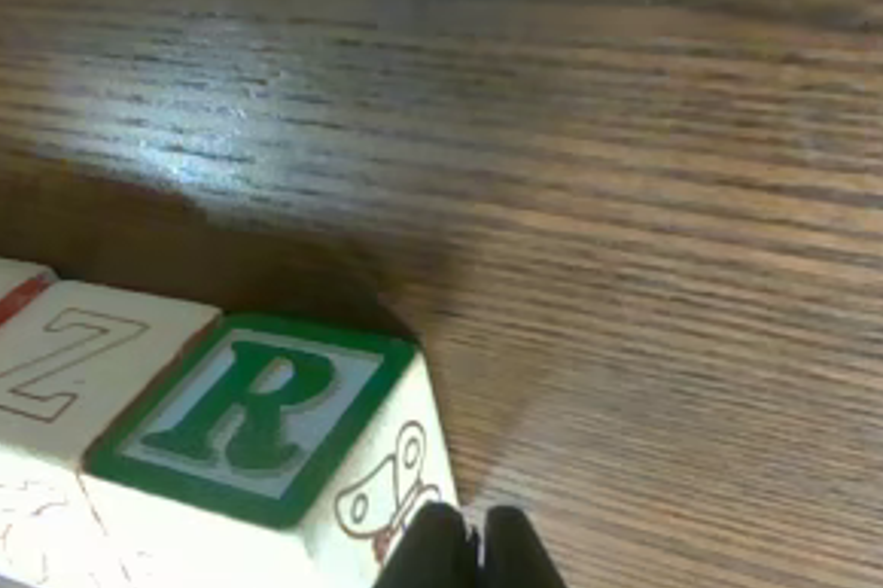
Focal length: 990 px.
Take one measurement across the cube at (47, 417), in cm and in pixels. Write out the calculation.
Actual size ≈ 3.9 cm
Opposite edges: (9, 575), (79, 285)
Size in pixels = √((79 − 9)² + (575 − 285)²) = 298 px
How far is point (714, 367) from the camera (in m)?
0.101
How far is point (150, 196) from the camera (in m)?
0.126
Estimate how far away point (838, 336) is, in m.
0.093
